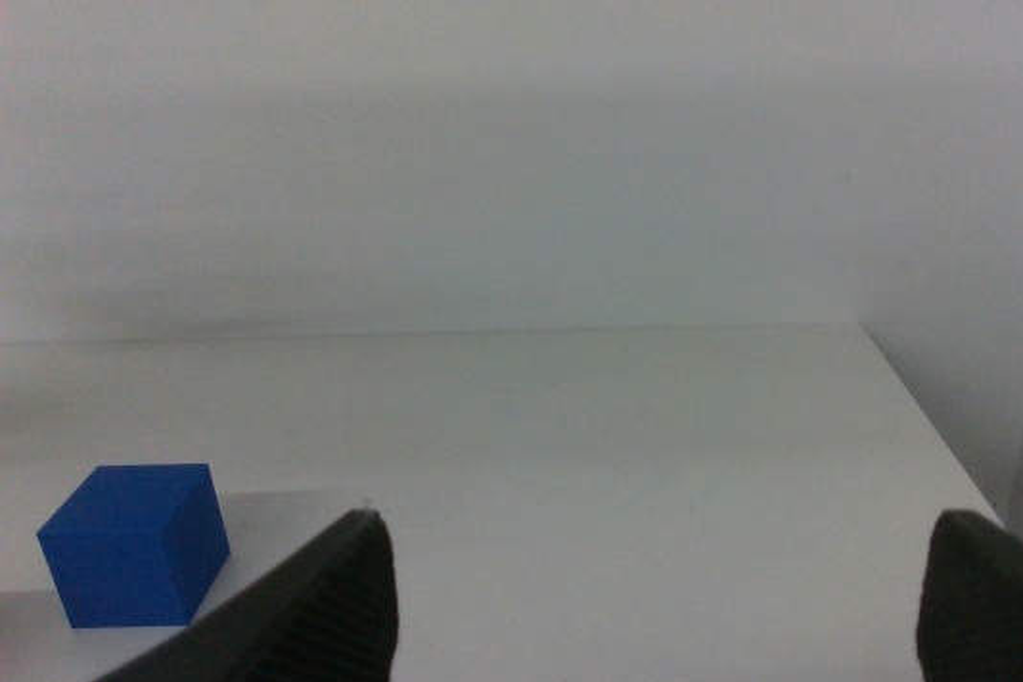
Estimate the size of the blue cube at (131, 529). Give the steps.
Actual size ≈ 6.9 cm
Endpoints: (130, 467), (135, 626)
Size in the image = √((135 − 130)² + (626 − 467)²) = 159 px
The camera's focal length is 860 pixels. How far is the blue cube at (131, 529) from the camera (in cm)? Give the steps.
Depth = focal length × actual size / size in the image = 860 × 6.9 / 159 = 37.3 cm
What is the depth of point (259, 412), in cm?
55.2
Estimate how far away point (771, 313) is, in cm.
67.2
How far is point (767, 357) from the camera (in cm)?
62.3
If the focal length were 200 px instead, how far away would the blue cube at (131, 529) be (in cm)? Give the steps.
Depth = focal length × actual size / size in the image = 200 × 6.9 / 159 = 8.7 cm
